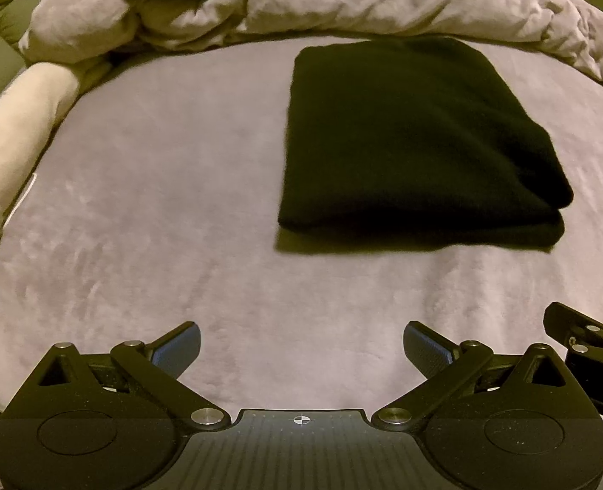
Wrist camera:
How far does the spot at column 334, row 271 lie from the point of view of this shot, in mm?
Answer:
272
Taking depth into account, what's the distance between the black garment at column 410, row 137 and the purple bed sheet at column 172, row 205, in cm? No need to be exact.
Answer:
25
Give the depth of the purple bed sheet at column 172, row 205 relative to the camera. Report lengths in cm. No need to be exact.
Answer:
32
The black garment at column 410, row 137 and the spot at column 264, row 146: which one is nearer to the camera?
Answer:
black garment at column 410, row 137
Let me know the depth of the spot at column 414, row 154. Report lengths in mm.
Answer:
248
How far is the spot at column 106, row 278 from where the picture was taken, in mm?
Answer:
284
